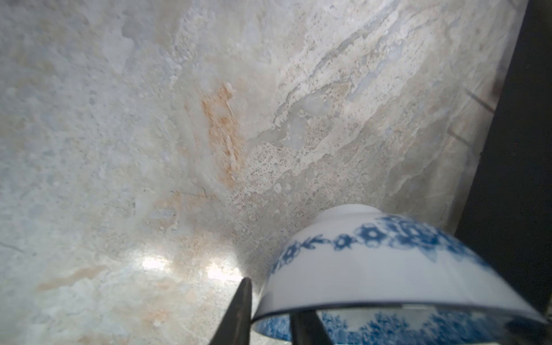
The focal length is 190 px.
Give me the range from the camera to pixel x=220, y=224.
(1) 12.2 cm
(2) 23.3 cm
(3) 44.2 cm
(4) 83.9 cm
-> (1)
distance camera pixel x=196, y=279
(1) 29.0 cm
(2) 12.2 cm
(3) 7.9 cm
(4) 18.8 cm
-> (2)
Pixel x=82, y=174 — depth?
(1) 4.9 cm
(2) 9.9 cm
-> (2)
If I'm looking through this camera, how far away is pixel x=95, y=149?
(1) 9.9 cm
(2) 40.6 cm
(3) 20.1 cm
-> (1)
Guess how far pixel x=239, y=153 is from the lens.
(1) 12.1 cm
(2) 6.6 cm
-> (1)
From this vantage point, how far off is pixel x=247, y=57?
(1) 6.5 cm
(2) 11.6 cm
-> (2)
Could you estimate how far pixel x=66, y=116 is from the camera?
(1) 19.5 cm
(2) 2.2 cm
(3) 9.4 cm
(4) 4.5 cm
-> (3)
